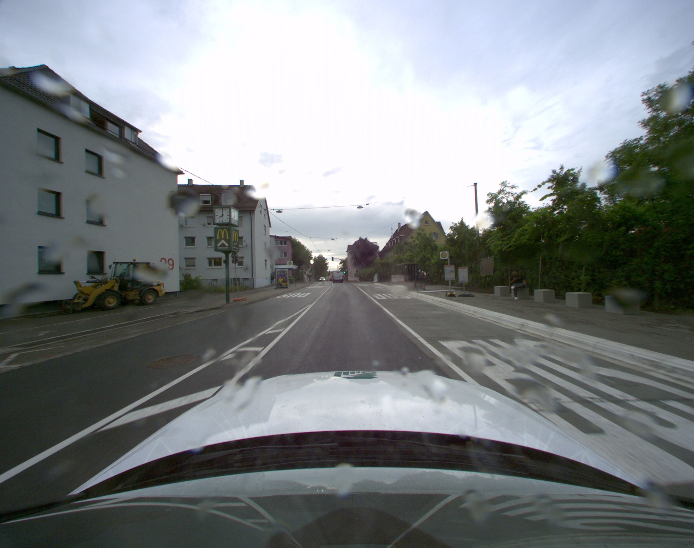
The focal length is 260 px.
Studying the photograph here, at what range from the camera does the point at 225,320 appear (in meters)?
9.45

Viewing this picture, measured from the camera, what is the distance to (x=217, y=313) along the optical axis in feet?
38.3

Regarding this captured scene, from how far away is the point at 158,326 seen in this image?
9135 millimetres

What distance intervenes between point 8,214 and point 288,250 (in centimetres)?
4753

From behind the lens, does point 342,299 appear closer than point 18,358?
No

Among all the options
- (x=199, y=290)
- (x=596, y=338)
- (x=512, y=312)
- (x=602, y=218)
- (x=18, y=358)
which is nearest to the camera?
(x=596, y=338)

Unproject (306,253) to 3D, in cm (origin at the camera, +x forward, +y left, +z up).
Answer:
(6750, 1182, 493)

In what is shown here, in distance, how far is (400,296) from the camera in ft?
55.9

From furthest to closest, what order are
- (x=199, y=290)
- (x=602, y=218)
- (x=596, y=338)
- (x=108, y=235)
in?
1. (x=199, y=290)
2. (x=108, y=235)
3. (x=602, y=218)
4. (x=596, y=338)

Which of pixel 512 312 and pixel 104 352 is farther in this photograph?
pixel 512 312

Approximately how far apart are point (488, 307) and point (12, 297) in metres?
20.2

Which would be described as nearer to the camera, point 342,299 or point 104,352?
point 104,352

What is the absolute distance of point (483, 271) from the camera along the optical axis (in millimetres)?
18902

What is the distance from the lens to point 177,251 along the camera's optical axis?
2085 cm

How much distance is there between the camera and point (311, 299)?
16.4 metres

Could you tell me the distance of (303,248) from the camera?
6542 cm

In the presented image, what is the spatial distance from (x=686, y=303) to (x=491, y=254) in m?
11.1

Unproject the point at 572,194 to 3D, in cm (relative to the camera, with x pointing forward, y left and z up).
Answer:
(1072, -909, 317)

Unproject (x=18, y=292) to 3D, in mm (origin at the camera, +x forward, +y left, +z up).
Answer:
(11640, 14967, -907)

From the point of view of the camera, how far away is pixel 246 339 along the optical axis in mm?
6531

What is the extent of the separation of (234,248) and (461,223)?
61.8 feet

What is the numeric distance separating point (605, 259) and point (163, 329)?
15944mm

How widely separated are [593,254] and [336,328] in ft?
33.7
